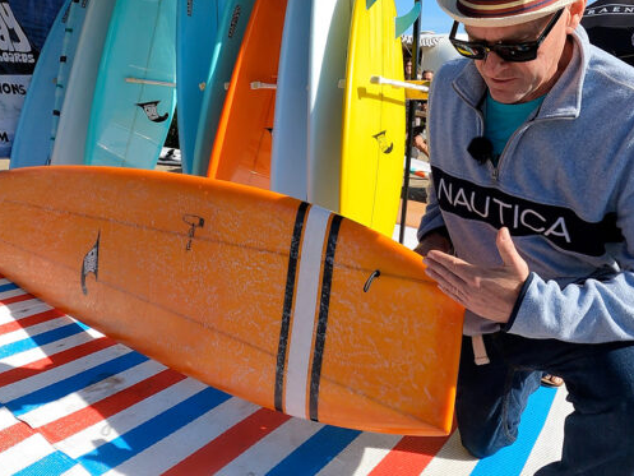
[request] Please tell me the depth of the black sunglasses as seen from the camera. A rough figure will do.
[reply] Its depth is about 43in.
[request] Please tell me the depth of the gray fleece pullover as seen from the camera. A rough figure will do.
[reply] Its depth is about 44in.
[request] What's the physical length of the black sunglasses? A rough figure will do.
[reply] Roughly 6in.
